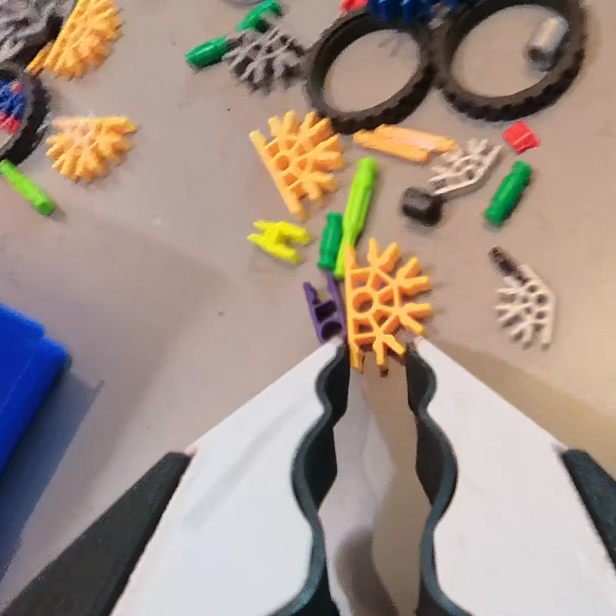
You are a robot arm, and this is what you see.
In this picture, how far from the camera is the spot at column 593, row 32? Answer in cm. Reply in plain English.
That's 16.3 centimeters.

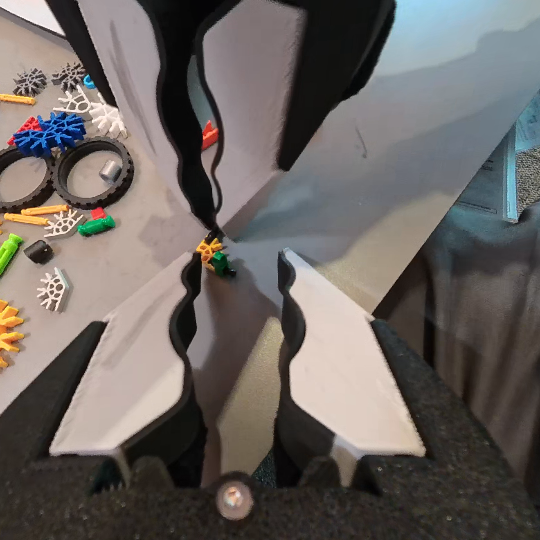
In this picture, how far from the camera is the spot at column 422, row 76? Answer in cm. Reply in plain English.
That's 19.9 centimeters.

